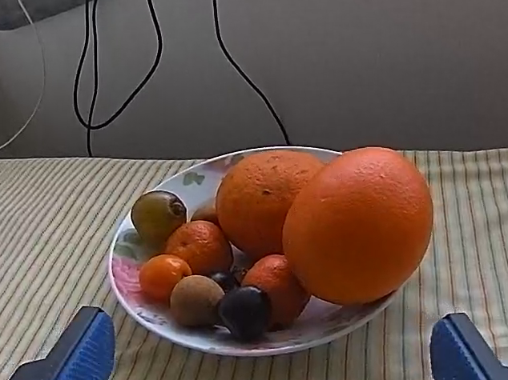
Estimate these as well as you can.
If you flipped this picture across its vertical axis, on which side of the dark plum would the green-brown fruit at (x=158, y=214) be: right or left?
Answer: Right.
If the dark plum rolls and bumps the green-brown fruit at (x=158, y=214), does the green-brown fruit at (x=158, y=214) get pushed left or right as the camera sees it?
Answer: Left.
